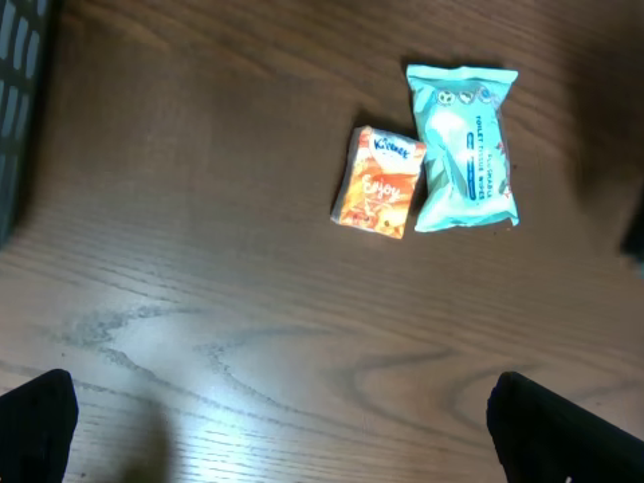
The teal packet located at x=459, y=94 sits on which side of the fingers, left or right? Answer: Right!
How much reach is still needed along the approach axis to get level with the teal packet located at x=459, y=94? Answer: The teal packet located at x=459, y=94: 25.5 centimetres.
